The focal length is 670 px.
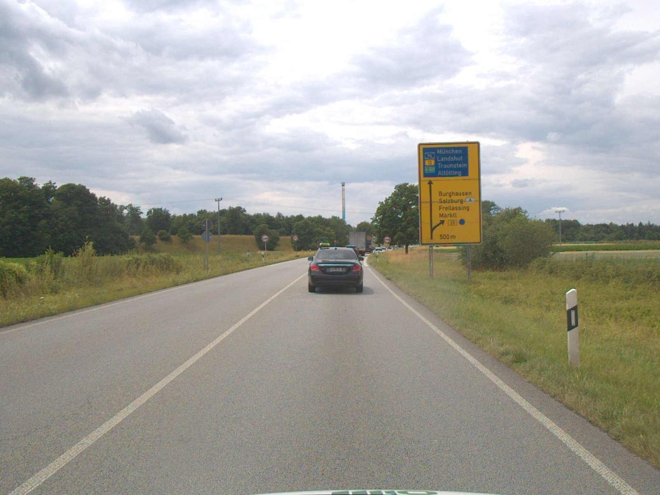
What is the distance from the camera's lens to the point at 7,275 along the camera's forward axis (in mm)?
21703

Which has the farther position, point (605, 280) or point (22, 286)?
point (605, 280)

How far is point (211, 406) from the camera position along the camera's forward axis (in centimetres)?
647

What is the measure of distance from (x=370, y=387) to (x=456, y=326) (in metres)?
5.72

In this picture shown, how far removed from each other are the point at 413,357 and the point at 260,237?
58.1m

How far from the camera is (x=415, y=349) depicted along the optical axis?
1022 centimetres

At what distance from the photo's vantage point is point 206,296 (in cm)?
2056

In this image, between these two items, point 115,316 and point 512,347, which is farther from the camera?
point 115,316

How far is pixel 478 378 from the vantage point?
7.90m

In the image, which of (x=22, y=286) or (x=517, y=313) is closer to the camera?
(x=517, y=313)

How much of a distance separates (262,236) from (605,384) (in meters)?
60.7

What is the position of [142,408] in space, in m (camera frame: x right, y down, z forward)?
(-1.79, 1.47, 6.41)

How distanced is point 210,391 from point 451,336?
5555 millimetres

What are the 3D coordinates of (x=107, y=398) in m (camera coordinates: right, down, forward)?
(-2.25, 1.45, 6.82)

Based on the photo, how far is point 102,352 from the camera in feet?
32.4

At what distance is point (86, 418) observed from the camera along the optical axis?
6002 mm

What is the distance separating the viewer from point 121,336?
37.6ft

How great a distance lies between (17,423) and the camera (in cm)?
590

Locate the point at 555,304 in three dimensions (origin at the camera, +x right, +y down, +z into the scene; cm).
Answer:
(611, 148, 1789)

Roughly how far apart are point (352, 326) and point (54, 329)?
220 inches

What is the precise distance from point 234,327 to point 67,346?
3.20 m

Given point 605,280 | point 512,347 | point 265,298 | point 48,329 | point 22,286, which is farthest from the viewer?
point 605,280

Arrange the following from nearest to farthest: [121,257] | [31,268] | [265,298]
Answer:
[265,298] < [31,268] < [121,257]
